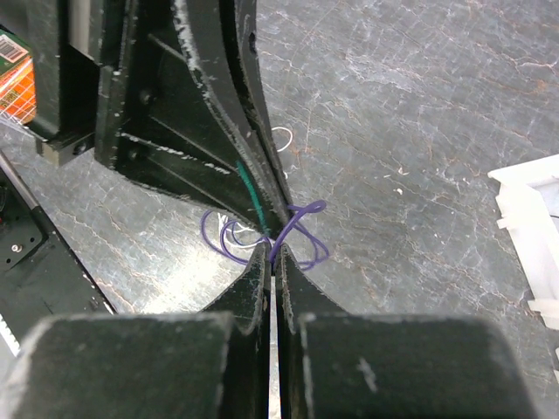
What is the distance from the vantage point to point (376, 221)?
398mm

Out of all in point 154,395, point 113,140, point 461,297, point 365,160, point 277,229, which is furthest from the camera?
point 365,160

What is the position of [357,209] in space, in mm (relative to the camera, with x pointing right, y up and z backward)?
(94, 0, -404)

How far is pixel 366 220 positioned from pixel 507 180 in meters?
0.15

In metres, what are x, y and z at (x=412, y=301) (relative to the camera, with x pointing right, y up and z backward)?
(0.149, -0.101, -0.376)

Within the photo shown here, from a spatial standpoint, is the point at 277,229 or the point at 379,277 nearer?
the point at 277,229

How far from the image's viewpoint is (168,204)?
436 mm

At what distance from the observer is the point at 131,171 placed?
14.3 cm

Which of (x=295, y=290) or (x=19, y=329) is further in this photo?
(x=295, y=290)

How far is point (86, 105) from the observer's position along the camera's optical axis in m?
0.13

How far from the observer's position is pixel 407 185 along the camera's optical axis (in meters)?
0.40

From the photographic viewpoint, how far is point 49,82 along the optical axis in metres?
0.11

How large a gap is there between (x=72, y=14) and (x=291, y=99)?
36.5 cm

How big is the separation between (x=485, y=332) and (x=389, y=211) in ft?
1.25

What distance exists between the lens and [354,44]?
44.8cm

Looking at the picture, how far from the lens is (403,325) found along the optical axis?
34 mm

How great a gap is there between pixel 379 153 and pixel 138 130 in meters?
0.34
